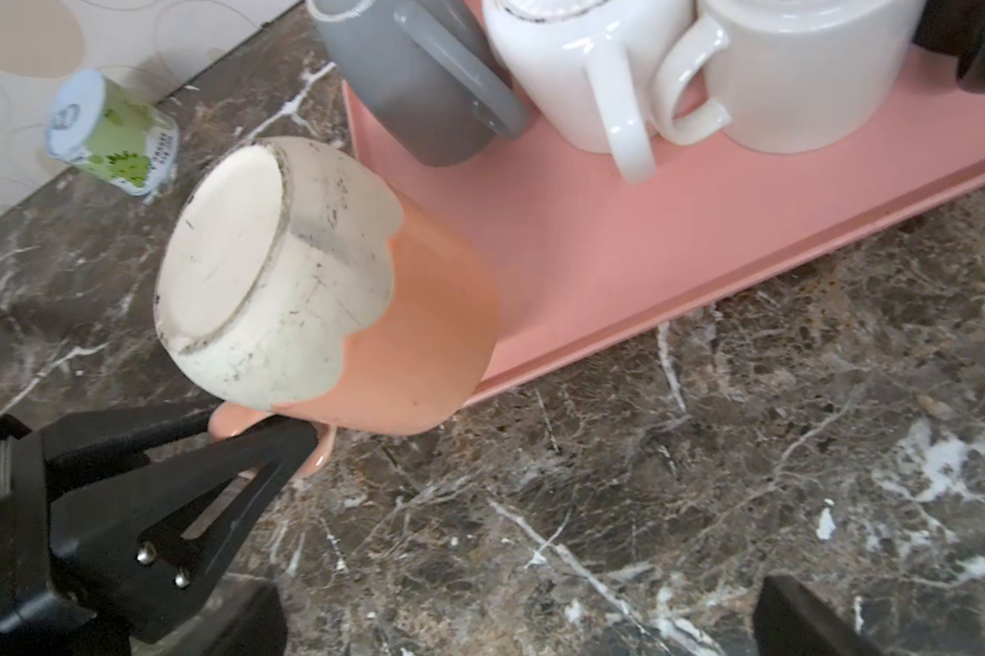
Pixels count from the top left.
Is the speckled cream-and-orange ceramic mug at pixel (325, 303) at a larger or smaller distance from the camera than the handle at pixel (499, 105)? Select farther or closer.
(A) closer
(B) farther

A

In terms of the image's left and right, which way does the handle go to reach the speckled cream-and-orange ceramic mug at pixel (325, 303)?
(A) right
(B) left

B

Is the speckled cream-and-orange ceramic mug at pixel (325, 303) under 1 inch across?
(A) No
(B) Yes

A

